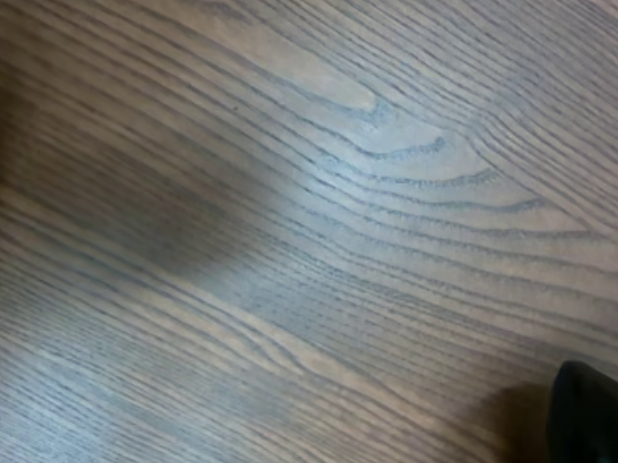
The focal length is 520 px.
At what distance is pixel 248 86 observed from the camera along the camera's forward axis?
233 millimetres

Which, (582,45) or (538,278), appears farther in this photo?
(538,278)

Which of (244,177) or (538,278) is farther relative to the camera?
(538,278)

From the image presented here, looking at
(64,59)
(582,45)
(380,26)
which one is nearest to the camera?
(64,59)

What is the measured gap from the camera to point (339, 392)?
0.276 m

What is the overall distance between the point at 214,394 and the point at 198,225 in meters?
0.089

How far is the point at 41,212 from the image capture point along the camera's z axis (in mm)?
227

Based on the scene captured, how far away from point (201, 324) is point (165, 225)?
0.176 ft

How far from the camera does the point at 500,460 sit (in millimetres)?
304

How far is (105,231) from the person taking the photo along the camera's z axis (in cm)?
23.4

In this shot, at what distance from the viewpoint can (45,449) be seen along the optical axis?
25.2 centimetres

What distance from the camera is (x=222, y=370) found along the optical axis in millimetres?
261

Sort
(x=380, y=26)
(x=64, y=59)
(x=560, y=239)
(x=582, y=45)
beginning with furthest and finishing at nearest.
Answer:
1. (x=560, y=239)
2. (x=582, y=45)
3. (x=380, y=26)
4. (x=64, y=59)

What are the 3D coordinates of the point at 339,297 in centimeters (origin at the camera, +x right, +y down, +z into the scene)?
(1.4, 3.3, 26.4)

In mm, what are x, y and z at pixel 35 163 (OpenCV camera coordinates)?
(-126, -31, 221)

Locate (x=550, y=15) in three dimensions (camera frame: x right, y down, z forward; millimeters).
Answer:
(113, -103, 254)

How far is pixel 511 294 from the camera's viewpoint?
0.926 ft

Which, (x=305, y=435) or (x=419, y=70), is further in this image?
(x=305, y=435)

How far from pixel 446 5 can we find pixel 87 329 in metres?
0.231

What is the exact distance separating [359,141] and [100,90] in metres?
0.123

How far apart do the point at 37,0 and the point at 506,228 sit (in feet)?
0.813

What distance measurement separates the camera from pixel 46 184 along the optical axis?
0.736 ft

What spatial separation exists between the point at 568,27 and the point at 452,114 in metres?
0.068
